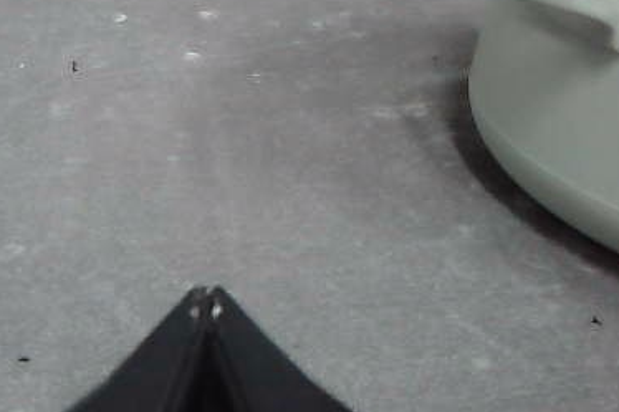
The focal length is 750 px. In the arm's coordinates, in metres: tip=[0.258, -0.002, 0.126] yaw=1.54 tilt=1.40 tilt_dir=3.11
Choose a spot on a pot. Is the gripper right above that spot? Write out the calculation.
Pot: pixel (596, 76)
Spot straight below the gripper: below the image
Gap right in the image ≈ 0.146 m
Gap up in the image ≈ 0.160 m
Image right, in the arm's axes = (cos(yaw), sin(yaw)) = (cos(1.54), sin(1.54)) = (0.031, 1.000)
Image up, in the arm's axes = (-sin(yaw), cos(yaw)) = (-1.000, 0.031)
Move = gap right * image right + gap up * image up = 0.146 * (0.031, 1.000) + 0.160 * (-1.000, 0.031) = (-0.155, 0.151) m
Target = tip + move = (0.258, -0.002) + (-0.155, 0.151) = (0.103, 0.149) m
Distance to move = sqrt((-0.155)^2 + 0.151^2) = 0.216 m
Lined up (within 0.02 m)? 0.216 >= 0.02, so no
